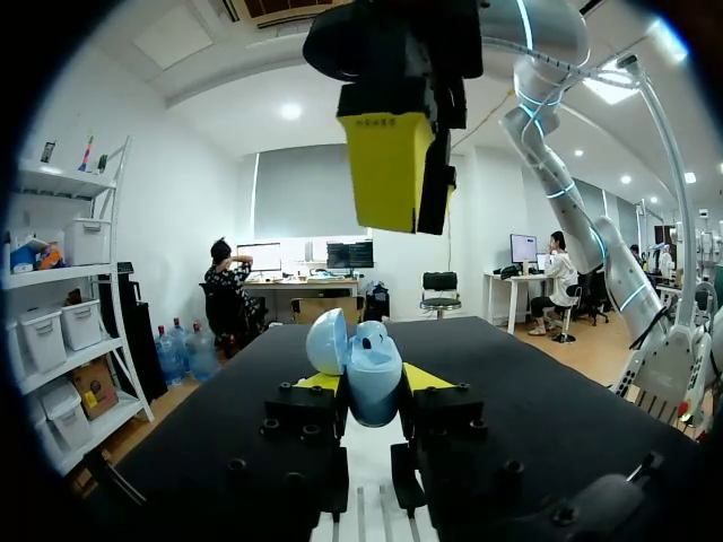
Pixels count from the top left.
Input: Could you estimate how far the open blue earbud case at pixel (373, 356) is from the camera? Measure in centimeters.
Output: 10 centimeters
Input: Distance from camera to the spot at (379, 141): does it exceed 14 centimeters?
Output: No
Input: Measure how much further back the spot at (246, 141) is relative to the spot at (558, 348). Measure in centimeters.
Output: 60 centimeters
